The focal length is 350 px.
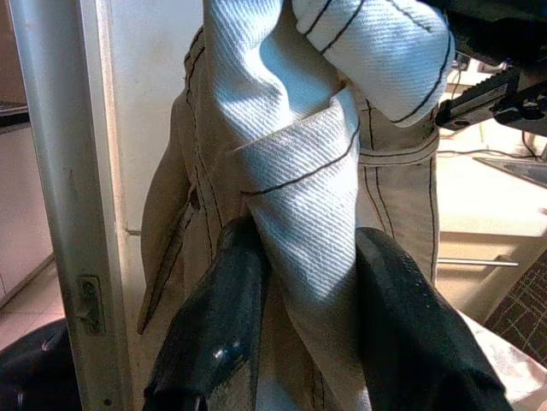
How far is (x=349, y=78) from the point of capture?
3.17 inches

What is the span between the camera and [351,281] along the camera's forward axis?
3.00 inches

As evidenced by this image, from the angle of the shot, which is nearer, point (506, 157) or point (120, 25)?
point (120, 25)

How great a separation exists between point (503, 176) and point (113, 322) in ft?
3.148

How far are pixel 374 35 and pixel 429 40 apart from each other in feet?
0.040

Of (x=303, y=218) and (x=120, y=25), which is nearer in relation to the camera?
(x=303, y=218)

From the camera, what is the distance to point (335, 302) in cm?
7.6

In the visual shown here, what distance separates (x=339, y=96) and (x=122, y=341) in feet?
1.055

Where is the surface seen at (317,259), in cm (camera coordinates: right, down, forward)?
(0.9, 1.2, 7.4)

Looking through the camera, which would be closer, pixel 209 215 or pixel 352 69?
pixel 352 69

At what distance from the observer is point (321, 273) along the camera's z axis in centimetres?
7.5

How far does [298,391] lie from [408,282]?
0.168 ft

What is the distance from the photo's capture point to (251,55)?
0.067 metres

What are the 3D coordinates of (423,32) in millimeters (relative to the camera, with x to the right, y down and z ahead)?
(30, -36, 71)

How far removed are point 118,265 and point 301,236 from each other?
0.821 feet

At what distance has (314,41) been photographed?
7.3cm

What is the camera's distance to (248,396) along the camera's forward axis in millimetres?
63

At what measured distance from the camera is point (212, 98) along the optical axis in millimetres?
72

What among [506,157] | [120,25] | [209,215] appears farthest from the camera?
[506,157]

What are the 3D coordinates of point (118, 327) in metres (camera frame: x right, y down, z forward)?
(-0.141, 0.109, 0.308)

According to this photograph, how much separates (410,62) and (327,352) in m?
0.066

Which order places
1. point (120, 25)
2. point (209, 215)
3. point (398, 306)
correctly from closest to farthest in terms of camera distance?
point (398, 306) < point (209, 215) < point (120, 25)

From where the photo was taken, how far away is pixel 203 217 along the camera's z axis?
124 mm
